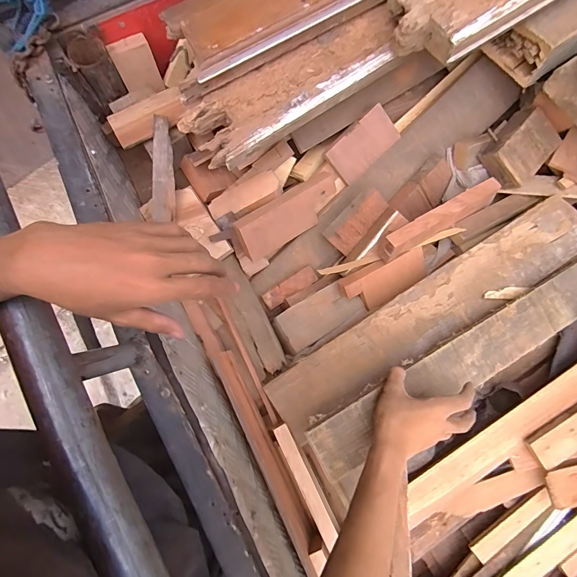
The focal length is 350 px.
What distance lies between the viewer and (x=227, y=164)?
51.7 cm

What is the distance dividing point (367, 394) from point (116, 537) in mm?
319

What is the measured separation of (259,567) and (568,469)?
43.5 centimetres

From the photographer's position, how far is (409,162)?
66.1cm

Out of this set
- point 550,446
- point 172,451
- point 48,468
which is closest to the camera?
point 48,468

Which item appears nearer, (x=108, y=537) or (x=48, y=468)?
(x=108, y=537)

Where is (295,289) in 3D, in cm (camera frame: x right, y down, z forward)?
(1.3, 0.1, 67.1)

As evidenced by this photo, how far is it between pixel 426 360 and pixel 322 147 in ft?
1.417

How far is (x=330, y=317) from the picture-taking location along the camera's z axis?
63.8 centimetres

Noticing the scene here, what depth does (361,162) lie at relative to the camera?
65.1 centimetres

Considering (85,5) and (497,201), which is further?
(497,201)

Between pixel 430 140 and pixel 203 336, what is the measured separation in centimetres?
55.0

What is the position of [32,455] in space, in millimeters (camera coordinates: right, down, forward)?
(-236, 154, 321)

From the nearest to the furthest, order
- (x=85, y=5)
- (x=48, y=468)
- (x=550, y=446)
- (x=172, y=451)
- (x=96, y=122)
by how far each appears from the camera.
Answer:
(x=48, y=468), (x=172, y=451), (x=550, y=446), (x=85, y=5), (x=96, y=122)

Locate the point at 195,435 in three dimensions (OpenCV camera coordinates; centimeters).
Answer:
(-11.8, 18.6, 44.1)

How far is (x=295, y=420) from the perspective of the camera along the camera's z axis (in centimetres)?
53.7

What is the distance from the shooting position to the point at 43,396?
0.970ft

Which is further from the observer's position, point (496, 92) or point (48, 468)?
point (496, 92)

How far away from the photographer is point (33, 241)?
0.248 m

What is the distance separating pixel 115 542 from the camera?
28.3 cm

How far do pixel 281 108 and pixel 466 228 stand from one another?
39.3cm

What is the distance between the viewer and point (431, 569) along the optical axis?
1.781ft

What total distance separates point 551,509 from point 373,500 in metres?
0.325
